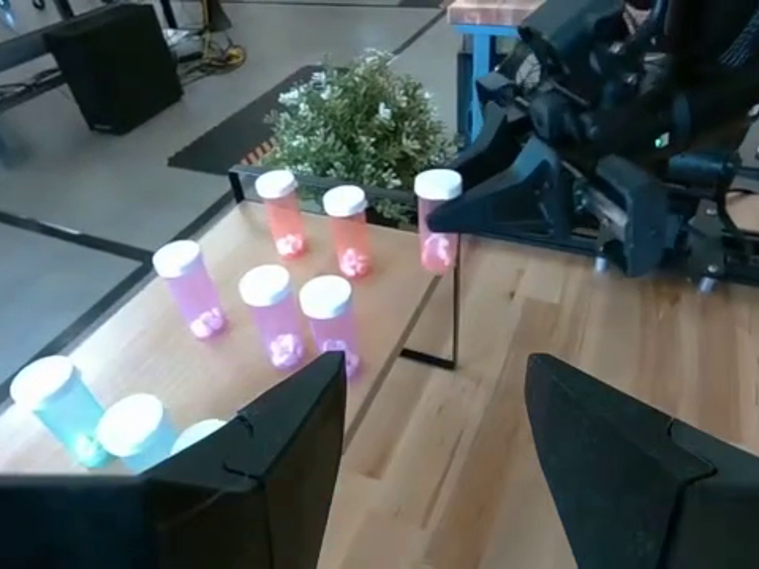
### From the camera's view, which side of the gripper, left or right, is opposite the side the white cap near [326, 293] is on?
Right

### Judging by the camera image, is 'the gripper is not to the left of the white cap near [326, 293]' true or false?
True

